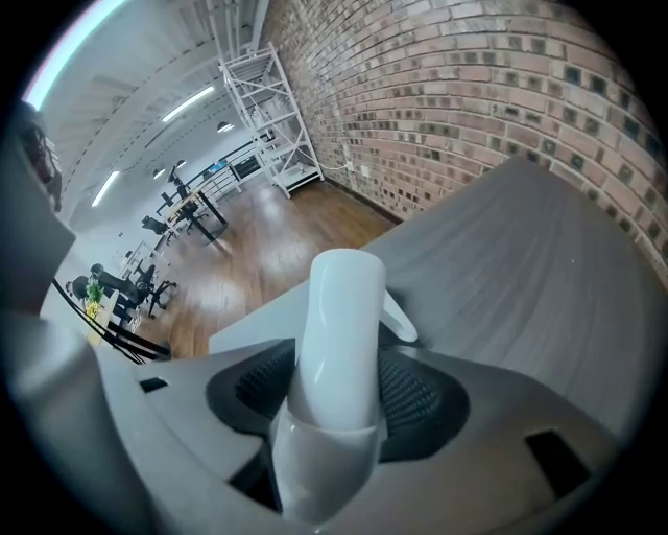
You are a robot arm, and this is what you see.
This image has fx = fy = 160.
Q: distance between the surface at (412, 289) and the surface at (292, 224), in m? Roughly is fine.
1.73
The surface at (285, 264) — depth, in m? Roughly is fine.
1.35
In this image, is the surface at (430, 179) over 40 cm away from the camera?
Yes
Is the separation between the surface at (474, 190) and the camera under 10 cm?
No
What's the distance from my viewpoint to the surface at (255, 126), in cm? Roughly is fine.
142
